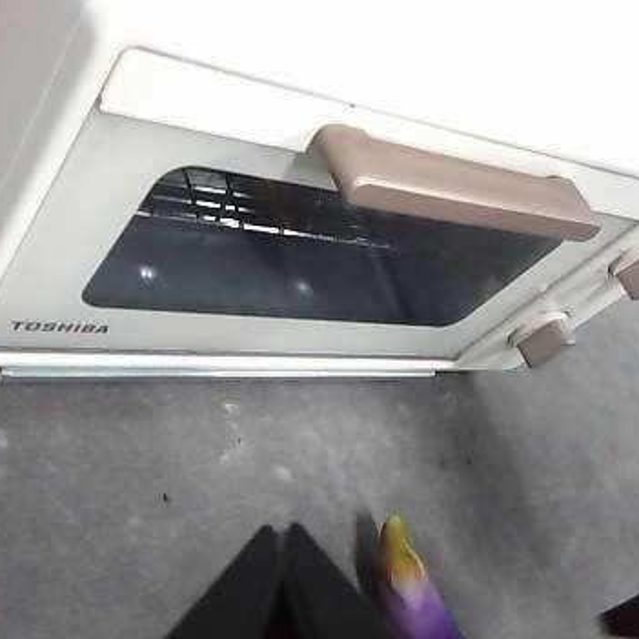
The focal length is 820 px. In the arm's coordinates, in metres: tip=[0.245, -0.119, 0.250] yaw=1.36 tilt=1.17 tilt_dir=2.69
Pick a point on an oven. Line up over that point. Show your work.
Oven: at (53, 20)
Going straight down, the gripper lands: below the picture
Gap right in the picture ≈ -0.058 m
Gap up in the picture ≈ 0.170 m
Picture right, in the arm's axes = (cos(yaw), sin(yaw)) = (cos(1.36), sin(1.36)) = (0.209, 0.978)
Picture up, in the arm's axes = (-sin(yaw), cos(yaw)) = (-0.978, 0.209)
Move = gap right · picture right + gap up · picture up = -0.058 · (0.209, 0.978) + 0.170 · (-0.978, 0.209) = (-0.178, -0.021) m
Goal = tip + move = (0.245, -0.119) + (-0.178, -0.021) = (0.067, -0.140) m
Length of the move = √((-0.178)² + (-0.021)²) = 0.179 m
Lined up before moving (within 0.02 m)? 0.179 ≥ 0.02, so no
